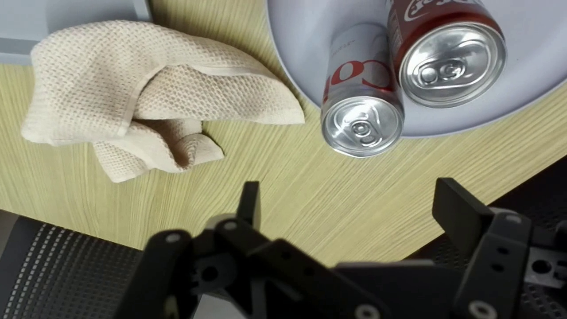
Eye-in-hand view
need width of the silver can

4.8 cm

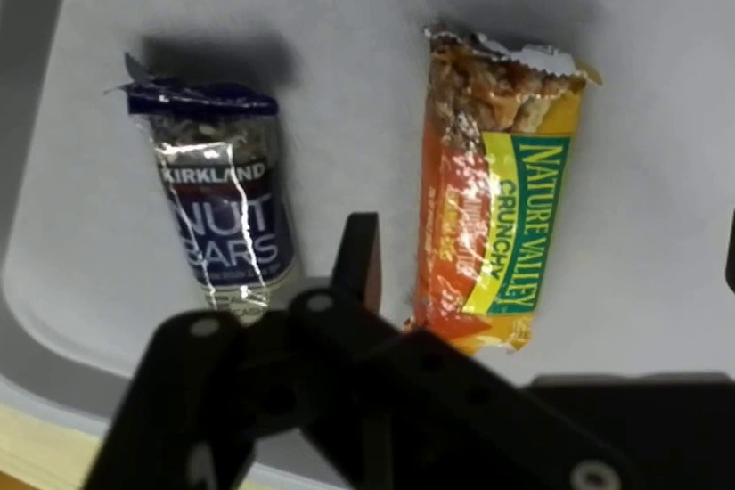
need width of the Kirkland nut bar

3.5 cm

